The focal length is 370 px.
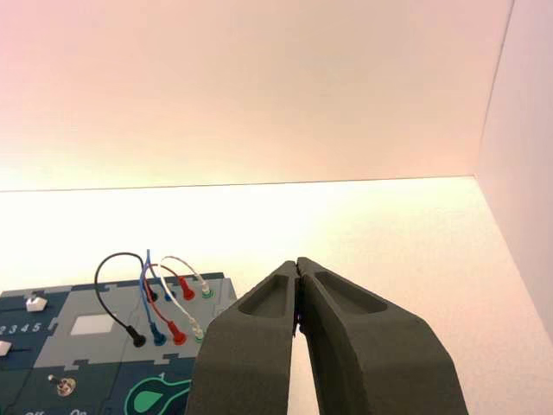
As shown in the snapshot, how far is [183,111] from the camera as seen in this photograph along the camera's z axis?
635mm

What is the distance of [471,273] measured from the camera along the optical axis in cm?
50.4

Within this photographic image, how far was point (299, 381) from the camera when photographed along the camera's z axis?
1.405 ft

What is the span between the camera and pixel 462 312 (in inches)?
18.19

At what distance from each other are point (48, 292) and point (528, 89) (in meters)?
0.655

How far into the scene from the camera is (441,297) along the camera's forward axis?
48.1cm

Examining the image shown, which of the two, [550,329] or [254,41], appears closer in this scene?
[550,329]

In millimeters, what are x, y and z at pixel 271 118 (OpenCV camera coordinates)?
(-8, -151, 627)

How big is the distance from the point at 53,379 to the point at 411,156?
599 mm

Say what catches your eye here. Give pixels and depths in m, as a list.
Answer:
- box (98, 345): 0.398 m

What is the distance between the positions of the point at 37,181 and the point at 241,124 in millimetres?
478

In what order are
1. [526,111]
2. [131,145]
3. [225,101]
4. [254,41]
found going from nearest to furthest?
1. [526,111]
2. [254,41]
3. [225,101]
4. [131,145]

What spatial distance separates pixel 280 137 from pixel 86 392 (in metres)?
0.462

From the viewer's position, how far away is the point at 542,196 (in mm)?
433

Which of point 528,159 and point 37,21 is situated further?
point 37,21

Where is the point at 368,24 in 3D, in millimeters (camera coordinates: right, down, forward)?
(130, -259, 517)

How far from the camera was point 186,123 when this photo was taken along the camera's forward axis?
0.649 meters

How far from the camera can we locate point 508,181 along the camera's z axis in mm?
520
